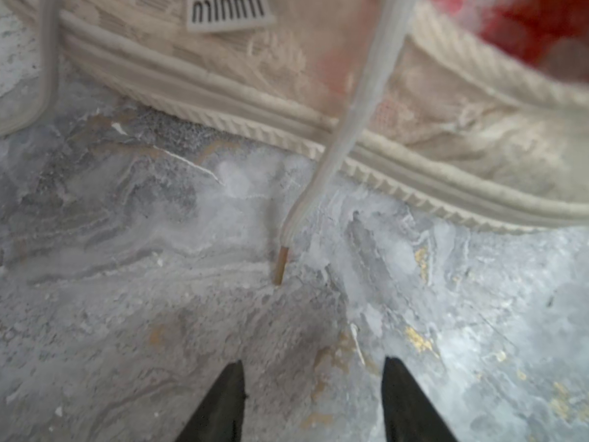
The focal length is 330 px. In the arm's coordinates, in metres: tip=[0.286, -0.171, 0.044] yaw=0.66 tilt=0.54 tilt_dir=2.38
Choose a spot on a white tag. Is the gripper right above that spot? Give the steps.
White tag: at (228, 5)
Spot straight below the gripper: (320, 334)
Gap right in the picture ≈ -0.016 m
Gap up in the picture ≈ 0.086 m
Picture right, in the arm's axes = (cos(yaw), sin(yaw)) = (cos(0.66), sin(0.66)) = (0.790, 0.613)
Picture up, in the arm's axes = (-sin(yaw), cos(yaw)) = (-0.613, 0.790)
Move = gap right × picture right + gap up × picture up = -0.016 × (0.790, 0.613) + 0.086 × (-0.613, 0.790) = (-0.065, 0.058) m
New position = tip + move = (0.286, -0.171) + (-0.065, 0.058) = (0.221, -0.113) m
Length of the move = √((-0.065)² + 0.058²) = 0.087 m
Lined up (within 0.02 m)? 0.087 ≥ 0.02, so no
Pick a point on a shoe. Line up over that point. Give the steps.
Shoe: at (506, 148)
Spot straight below the gripper: (320, 334)
Gap right in the picture ≈ 0.043 m
Gap up in the picture ≈ 0.055 m
Picture right, in the arm's axes = (cos(yaw), sin(yaw)) = (cos(0.66), sin(0.66)) = (0.790, 0.613)
Picture up, in the arm's axes = (-sin(yaw), cos(yaw)) = (-0.613, 0.790)
Move = gap right × picture right + gap up × picture up = 0.043 × (0.790, 0.613) + 0.055 × (-0.613, 0.790) = (0.000, 0.070) m
New position = tip + move = (0.286, -0.171) + (0.000, 0.070) = (0.286, -0.101) m
Length of the move = √(0.000² + 0.070²) = 0.070 m
Already lined up (within 0.02 m)? 0.070 ≥ 0.02, so no
